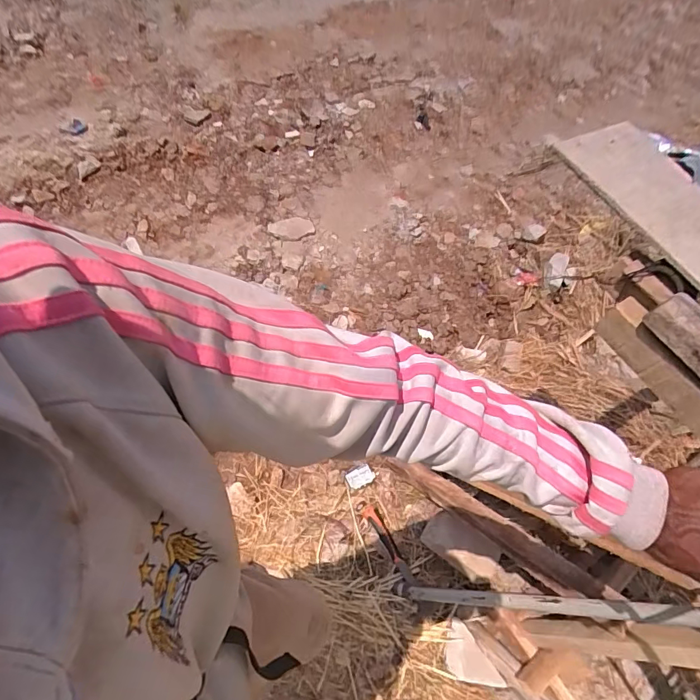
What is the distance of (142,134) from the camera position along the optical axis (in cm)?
194.0

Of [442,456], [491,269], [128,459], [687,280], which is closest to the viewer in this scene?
[128,459]

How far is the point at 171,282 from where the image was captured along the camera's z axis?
21.8 centimetres

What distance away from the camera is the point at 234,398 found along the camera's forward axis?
238 mm

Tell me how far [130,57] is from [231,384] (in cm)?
259.4

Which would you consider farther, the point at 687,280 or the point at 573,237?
the point at 573,237

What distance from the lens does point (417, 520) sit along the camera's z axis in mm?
1336

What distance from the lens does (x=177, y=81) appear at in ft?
6.571

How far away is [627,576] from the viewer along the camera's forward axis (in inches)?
45.86

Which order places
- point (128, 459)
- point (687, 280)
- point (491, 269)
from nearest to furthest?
point (128, 459) → point (687, 280) → point (491, 269)

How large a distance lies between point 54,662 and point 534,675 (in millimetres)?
1289

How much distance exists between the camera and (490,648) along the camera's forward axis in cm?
117.5

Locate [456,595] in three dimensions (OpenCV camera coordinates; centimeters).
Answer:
(26.9, 62.1, 105.1)

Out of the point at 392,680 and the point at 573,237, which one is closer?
the point at 392,680

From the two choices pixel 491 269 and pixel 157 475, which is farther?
pixel 491 269

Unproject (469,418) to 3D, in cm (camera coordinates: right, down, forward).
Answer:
(9.5, 5.4, 33.0)

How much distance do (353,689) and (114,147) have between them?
2.326 meters

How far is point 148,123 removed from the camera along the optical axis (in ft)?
6.397

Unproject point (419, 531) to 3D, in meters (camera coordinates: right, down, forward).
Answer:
(0.221, 0.577, 1.319)

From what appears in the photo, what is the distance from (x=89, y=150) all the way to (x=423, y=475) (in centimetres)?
205.4

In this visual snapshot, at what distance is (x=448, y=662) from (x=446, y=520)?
0.358 meters

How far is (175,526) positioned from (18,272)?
148 millimetres

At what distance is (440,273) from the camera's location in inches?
79.80
